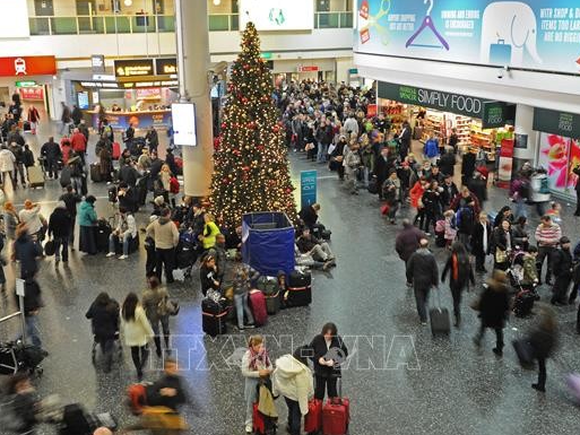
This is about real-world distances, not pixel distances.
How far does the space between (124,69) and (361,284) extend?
44.4 ft

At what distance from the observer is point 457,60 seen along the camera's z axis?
20.6 metres

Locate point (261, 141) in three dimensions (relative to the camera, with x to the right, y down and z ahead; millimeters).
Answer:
(-557, -1492, 13793)

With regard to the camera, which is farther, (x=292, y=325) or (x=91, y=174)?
(x=91, y=174)

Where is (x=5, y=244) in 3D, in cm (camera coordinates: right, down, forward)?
(-584, 56, 1428)

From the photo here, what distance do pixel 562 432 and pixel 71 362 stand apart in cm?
627

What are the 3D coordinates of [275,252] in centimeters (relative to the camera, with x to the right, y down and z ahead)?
(-25, 60, 1203)

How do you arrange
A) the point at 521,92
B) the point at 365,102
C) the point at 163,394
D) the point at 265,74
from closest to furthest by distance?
1. the point at 163,394
2. the point at 265,74
3. the point at 521,92
4. the point at 365,102

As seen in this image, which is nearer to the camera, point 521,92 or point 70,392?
point 70,392

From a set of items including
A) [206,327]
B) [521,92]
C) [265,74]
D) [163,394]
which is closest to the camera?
[163,394]

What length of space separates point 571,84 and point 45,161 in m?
14.6

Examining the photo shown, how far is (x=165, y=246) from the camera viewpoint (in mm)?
12196

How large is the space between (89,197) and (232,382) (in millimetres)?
6382

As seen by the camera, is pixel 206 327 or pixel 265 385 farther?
pixel 206 327

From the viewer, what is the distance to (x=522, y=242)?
12053 millimetres

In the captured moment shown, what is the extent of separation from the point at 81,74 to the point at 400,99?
13593 mm

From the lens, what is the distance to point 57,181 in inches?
810

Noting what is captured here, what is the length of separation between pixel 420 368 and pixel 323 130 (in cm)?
1386

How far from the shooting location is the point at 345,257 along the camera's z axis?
1373 cm

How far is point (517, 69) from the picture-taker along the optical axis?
1797cm

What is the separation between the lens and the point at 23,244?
10709 mm

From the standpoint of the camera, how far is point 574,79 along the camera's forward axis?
633 inches

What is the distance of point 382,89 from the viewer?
2622 centimetres
